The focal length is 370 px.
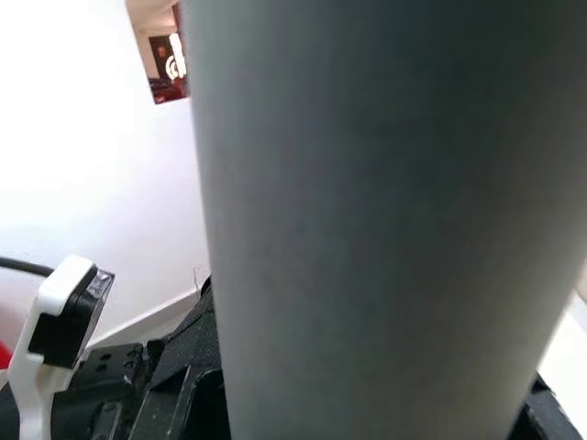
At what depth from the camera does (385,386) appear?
0.172 ft

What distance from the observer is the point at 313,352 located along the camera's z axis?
0.052 metres

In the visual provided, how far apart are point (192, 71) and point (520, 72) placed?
3.8 centimetres

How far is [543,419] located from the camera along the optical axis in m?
0.061

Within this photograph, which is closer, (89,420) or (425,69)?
(425,69)

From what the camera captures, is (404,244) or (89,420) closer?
(404,244)

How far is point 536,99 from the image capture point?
0.128 feet

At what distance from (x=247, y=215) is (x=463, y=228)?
27mm

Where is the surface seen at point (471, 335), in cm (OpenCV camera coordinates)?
(2.4, 1.6, 4.9)

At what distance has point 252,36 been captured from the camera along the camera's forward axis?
4.1 cm

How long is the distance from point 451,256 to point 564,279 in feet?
0.065

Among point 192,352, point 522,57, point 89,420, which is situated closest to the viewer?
point 522,57

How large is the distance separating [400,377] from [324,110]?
0.038 m

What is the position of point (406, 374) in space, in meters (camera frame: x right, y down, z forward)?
(0.016, 0.022, 0.051)

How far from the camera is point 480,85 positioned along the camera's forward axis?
38mm

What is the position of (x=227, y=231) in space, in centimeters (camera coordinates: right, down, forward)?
(-1.0, 0.2, 5.3)

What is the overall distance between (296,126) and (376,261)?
0.019 m

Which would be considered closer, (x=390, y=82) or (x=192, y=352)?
(x=390, y=82)

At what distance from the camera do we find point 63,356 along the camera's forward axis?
167 millimetres

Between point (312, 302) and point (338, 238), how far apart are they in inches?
0.40

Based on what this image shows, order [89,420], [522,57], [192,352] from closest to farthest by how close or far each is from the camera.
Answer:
1. [522,57]
2. [192,352]
3. [89,420]

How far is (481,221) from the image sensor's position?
0.141 feet

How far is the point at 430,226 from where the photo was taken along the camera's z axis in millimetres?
43
